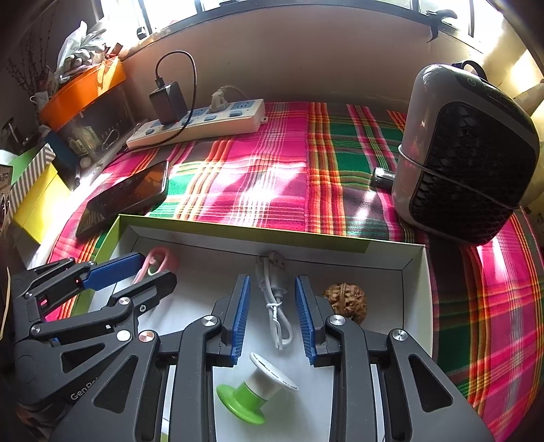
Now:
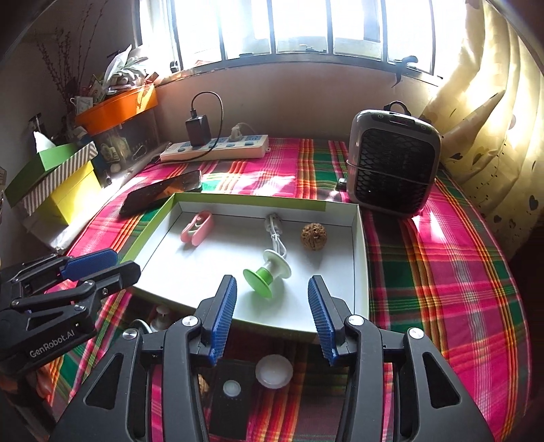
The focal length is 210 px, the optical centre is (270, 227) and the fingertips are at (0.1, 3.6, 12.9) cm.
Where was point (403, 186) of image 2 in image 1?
[479, 207]
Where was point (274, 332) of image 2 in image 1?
out of view
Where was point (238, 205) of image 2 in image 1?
[213, 237]
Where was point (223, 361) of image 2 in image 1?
out of view
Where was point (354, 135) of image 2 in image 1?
[418, 107]
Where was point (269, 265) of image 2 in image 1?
[256, 385]
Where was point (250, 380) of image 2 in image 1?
out of view
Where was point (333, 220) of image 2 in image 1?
[374, 262]
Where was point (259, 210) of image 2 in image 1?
[248, 246]
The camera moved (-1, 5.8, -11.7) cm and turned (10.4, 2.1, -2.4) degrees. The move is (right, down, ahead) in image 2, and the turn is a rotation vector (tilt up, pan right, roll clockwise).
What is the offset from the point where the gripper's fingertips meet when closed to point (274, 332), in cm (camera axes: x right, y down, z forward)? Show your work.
Same point in image 1: out of view, so can't triangulate
Estimated depth ≈ 14.1 cm
Right of the camera ≈ 0.3 cm
Down from the camera ≈ 7.7 cm
Offset = (right, down, depth) - fingertips = (0.3, 7.7, 14.1) - (0.1, 3.6, 12.9) = (0.2, 4.1, 1.2) cm
Would closing now pinch that exact spot? no
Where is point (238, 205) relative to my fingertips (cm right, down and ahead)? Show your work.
Same point in image 1: (213, 237)
Lens distortion: small
Corrected for the turn = (213, 237) rotated by (-10.4, -2.1, 2.4) degrees = (202, 274)
Parallax in y = 274 - 205 = 69 px
Pixels from centre = 274 - 227 = 47 px
Depth = (focal length * move down - pixels from centre * move ahead) / parallax = (210 * 5.8 - 47 * (-11.7)) / 69 = (1218 - (-549.9)) / 69 = 1767.9 / 69 = 25.6 cm
Right of the camera = (x - centre x) * depth / focal length = (238 - 270) * 25.6 / 210 = -3.9 cm
Down from the camera = (y - centre y) * depth / focal length = (205 - 227) * 25.6 / 210 = -2.7 cm
Offset = (right, down, depth) - fingertips = (-3.9, -2.7, 25.6) - (0.1, 3.6, 12.9) = (-4.0, -6.3, 12.7) cm
Would closing now pinch that exact spot? no
